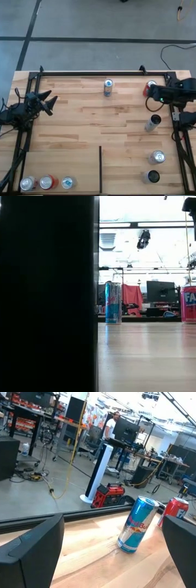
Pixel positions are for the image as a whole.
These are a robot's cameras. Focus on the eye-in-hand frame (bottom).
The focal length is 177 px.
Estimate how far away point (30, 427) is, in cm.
370.7
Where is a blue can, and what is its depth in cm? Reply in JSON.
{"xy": [136, 525], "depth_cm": 39.2}
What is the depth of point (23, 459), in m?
2.900
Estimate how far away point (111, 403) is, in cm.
490.8
